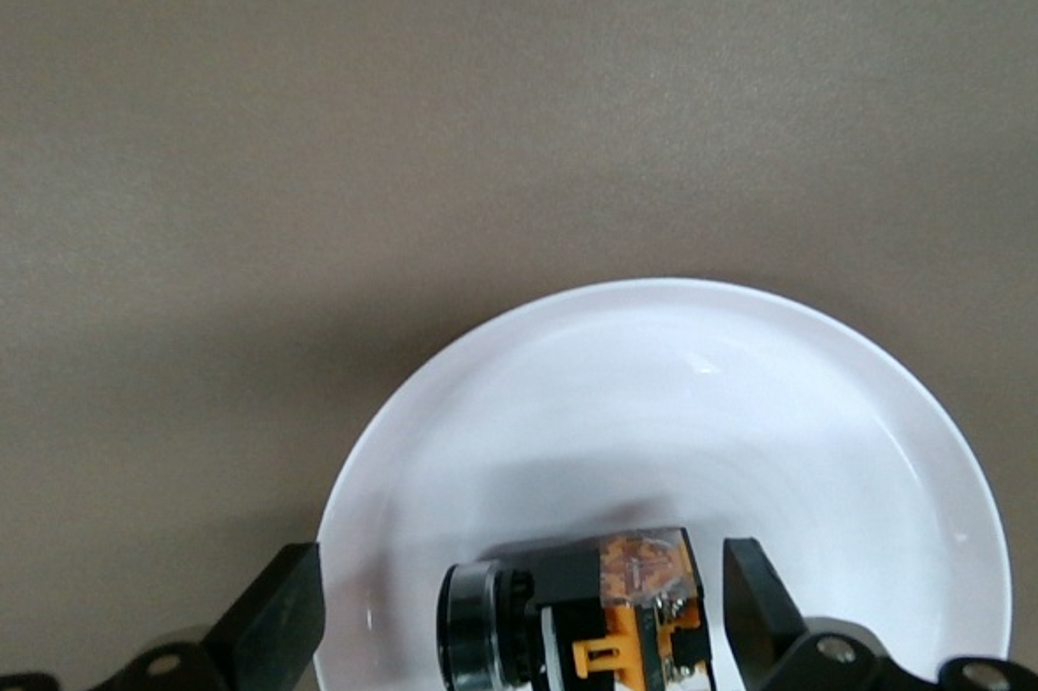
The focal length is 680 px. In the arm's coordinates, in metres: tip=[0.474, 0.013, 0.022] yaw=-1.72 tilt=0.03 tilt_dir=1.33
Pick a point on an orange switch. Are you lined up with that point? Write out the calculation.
Orange switch: at (588, 621)
Going straight down, the gripper lands at: (530, 504)
Error right in the picture ≈ 0.016 m
Error up in the picture ≈ -0.019 m
Picture right, in the arm's axes = (cos(yaw), sin(yaw)) = (cos(-1.72), sin(-1.72)) = (-0.149, -0.989)
Picture up, in the arm's axes = (-sin(yaw), cos(yaw)) = (0.989, -0.149)
Move = error right × picture right + error up × picture up = 0.016 × (-0.149, -0.989) + (-0.019) × (0.989, -0.149) = (-0.021, -0.013) m
Goal = tip + move = (0.474, 0.013) + (-0.021, -0.013) = (0.453, 0.000) m
Length of the move = √((-0.021)² + (-0.013)²) = 0.025 m
Lined up (within 0.02 m)? 0.025 ≥ 0.02, so no
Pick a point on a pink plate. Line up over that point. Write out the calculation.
Pink plate: at (826, 407)
Going straight down, the gripper lands at: (530, 504)
Error right in the picture ≈ 0.082 m
Error up in the picture ≈ 0.028 m
Picture right, in the arm's axes = (cos(yaw), sin(yaw)) = (cos(-1.72), sin(-1.72)) = (-0.149, -0.989)
Picture up, in the arm's axes = (-sin(yaw), cos(yaw)) = (0.989, -0.149)
Move = error right × picture right + error up × picture up = 0.082 × (-0.149, -0.989) + 0.028 × (0.989, -0.149) = (0.015, -0.085) m
Goal = tip + move = (0.474, 0.013) + (0.015, -0.085) = (0.489, -0.072) m
Length of the move = √(0.015² + (-0.085)²) = 0.086 m
Lined up to begin with (within 0.02 m)? 0.086 ≥ 0.02, so no
